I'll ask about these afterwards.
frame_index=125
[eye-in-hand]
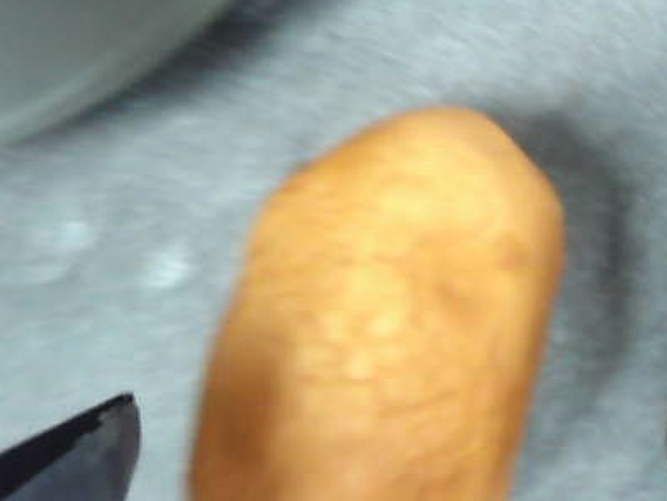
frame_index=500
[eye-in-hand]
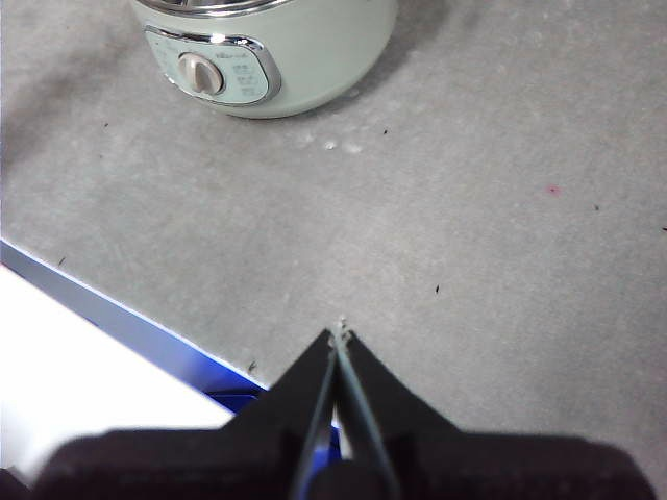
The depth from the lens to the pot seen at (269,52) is 382 mm.
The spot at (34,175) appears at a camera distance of 483 mm.
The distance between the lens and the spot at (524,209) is 395 mm.
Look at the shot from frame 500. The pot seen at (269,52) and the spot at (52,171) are 270 mm apart.
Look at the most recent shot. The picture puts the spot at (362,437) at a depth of 90 mm.
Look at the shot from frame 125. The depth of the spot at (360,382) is 111 mm.
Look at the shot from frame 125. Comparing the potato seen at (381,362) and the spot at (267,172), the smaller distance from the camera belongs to the potato seen at (381,362).
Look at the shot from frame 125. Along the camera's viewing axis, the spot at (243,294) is 125 mm out.
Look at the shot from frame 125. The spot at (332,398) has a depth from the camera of 111 mm.
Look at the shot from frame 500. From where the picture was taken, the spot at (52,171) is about 482 mm away.
